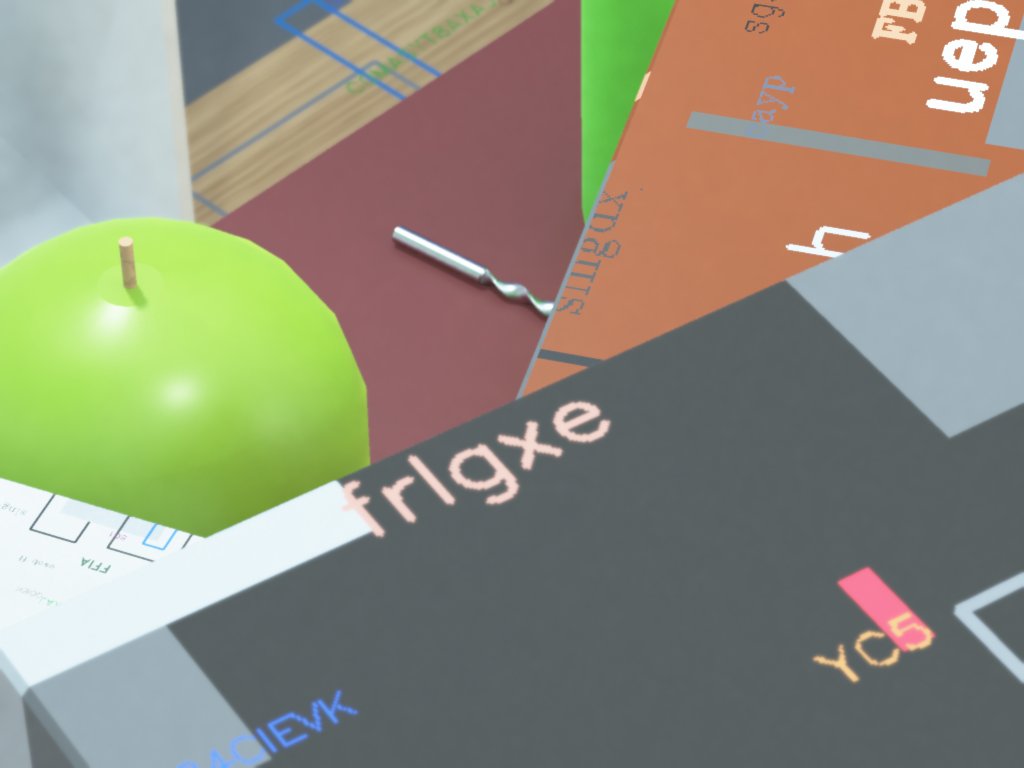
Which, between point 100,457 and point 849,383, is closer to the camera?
point 849,383

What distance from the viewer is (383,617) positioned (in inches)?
13.76

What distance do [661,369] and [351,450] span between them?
380mm

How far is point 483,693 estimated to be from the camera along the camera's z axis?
0.343 metres

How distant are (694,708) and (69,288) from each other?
41.0 centimetres

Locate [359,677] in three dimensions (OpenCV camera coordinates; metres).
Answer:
(-0.013, 0.024, 0.345)

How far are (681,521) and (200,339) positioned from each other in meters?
0.380

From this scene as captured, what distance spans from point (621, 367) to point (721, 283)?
15.8 cm

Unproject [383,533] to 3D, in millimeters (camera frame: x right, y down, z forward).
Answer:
(-11, 13, 357)

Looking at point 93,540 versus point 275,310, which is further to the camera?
point 275,310

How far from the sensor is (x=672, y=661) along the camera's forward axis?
1.133 feet

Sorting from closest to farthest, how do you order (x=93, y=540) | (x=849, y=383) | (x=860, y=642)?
(x=860, y=642)
(x=849, y=383)
(x=93, y=540)

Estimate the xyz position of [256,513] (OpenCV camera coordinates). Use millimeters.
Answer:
(-45, 23, 731)

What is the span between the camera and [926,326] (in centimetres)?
37.5

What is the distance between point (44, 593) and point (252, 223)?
19.5 centimetres

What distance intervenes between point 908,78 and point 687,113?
31mm

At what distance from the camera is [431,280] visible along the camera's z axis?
851 mm

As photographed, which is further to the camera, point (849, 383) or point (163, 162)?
point (163, 162)

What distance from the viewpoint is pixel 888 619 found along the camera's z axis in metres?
0.349

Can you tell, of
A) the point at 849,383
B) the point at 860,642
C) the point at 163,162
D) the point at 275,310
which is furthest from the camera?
the point at 163,162

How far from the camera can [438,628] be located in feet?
1.144

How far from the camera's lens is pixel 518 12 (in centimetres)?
208.7

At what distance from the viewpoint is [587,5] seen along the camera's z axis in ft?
2.690
